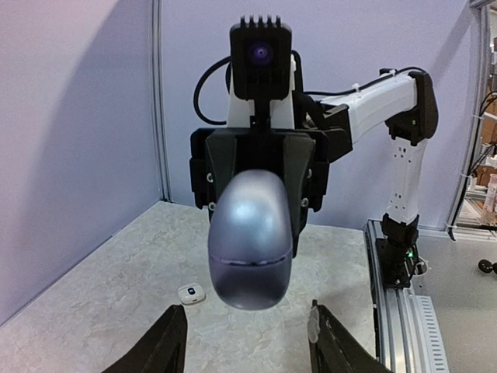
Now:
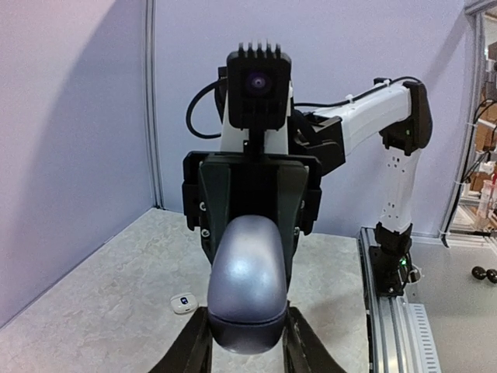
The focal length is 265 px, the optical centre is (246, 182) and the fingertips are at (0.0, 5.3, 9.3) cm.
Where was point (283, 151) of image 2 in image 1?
[289, 125]
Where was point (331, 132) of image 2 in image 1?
[339, 119]
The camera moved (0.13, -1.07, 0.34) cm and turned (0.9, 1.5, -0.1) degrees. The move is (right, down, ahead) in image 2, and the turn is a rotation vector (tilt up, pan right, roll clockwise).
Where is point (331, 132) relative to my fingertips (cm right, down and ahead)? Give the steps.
Same point in image 1: (339, 119)
Lens distortion: small
Without the rotation = (339, 119) rotated by (-0.9, -1.5, 0.1) degrees = (331, 124)
Disparity in y = 124 - 132 = -8 px, too small to triangulate
Depth by eye ≈ 28.3 cm
Right of the camera ≈ 9.6 cm
Down from the camera ≈ -5.6 cm
From the fingertips = (right, down, depth) - fingertips = (9.6, -5.6, 28.3) - (0.0, 5.3, 9.3) = (9.6, -10.9, 19.0) cm
Is that point where the fingertips would close? no
